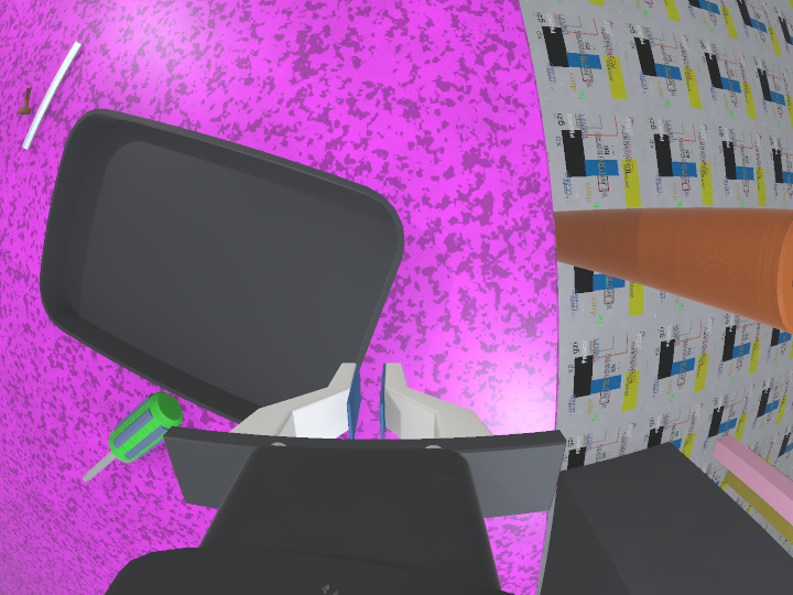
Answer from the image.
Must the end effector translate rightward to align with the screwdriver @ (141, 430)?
no
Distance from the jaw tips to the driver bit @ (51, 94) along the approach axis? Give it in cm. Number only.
5.8
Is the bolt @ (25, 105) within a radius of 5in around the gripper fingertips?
no
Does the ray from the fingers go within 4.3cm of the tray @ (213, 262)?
no
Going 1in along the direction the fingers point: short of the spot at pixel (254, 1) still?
yes
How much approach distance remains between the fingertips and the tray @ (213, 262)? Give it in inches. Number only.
2.1
